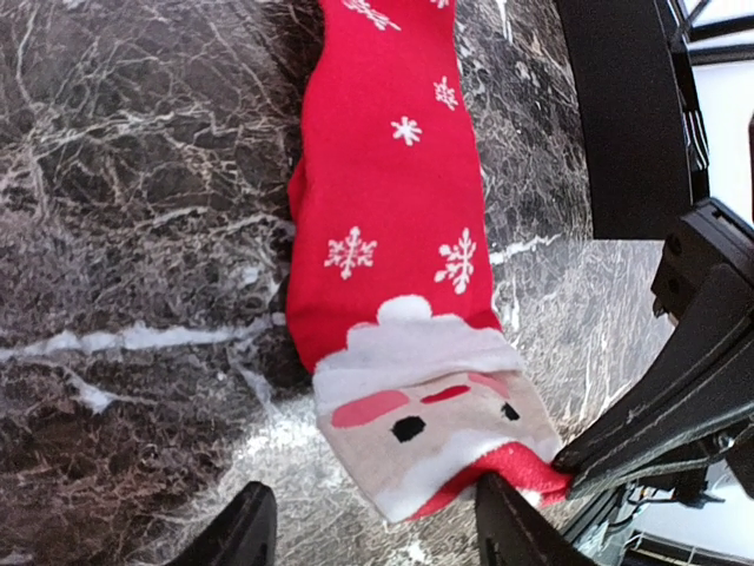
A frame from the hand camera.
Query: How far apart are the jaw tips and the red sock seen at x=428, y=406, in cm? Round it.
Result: 3 centimetres
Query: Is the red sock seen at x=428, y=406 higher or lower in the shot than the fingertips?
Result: higher
